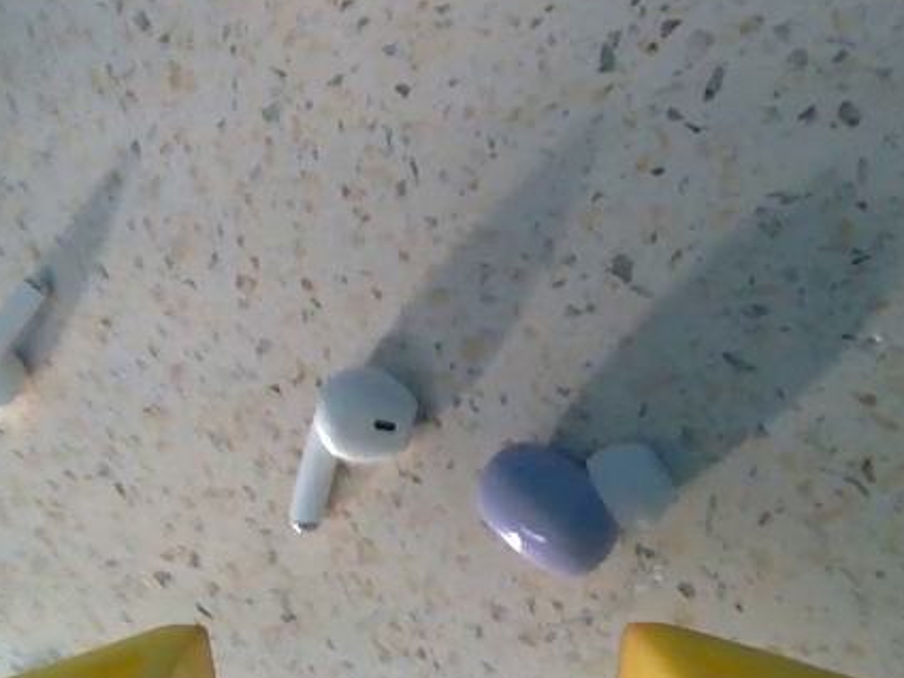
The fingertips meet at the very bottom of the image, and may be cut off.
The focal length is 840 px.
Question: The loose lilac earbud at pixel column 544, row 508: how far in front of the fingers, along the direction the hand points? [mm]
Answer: 26 mm.

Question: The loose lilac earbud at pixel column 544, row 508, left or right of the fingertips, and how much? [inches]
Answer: 0.7 in to the right.

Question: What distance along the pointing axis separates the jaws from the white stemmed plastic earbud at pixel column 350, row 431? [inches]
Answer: 1.8 in.

